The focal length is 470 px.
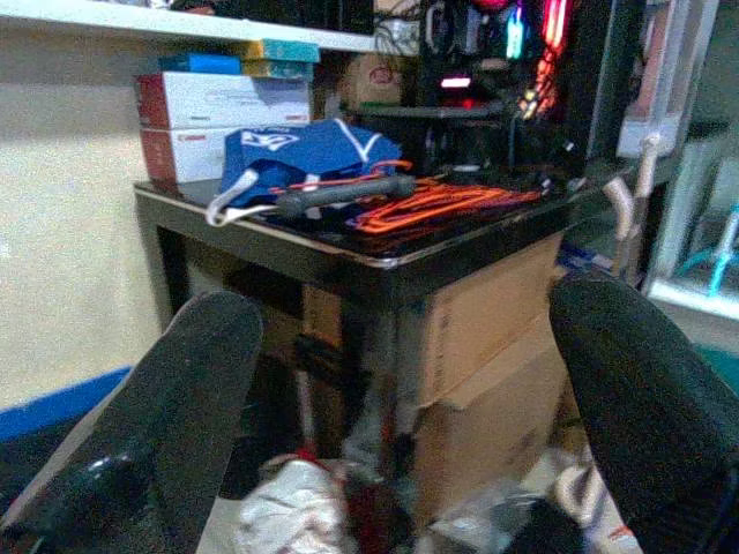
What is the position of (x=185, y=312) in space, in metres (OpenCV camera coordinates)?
(-0.036, 0.007, 0.093)

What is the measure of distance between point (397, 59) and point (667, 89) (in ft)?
2.255

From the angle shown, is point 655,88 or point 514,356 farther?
point 655,88

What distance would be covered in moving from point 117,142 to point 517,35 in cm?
84.3

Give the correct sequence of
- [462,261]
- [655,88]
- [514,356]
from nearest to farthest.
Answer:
[462,261] < [514,356] < [655,88]

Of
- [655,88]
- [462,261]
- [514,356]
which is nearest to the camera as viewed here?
[462,261]

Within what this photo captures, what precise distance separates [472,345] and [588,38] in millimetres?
594

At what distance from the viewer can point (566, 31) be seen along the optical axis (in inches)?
35.73

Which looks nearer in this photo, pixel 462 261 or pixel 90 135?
pixel 462 261

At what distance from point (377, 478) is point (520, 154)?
688mm

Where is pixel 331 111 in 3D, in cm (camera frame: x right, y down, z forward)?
(-10.2, -43.9, 123.7)

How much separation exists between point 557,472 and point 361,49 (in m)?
1.079

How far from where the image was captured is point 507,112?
0.970 metres

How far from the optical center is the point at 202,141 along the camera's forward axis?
92.6 centimetres

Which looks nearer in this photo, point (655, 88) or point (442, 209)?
point (442, 209)

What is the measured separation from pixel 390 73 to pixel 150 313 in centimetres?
81.8

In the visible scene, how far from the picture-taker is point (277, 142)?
0.844 m

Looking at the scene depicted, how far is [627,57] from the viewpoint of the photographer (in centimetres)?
91.0

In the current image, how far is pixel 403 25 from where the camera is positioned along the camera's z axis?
1129 mm

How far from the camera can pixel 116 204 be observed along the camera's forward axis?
95.7 cm

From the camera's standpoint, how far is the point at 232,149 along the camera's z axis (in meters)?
0.825

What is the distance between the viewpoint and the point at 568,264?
113.3 cm

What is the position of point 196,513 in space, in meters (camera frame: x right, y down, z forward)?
(-0.028, 0.038, 0.075)
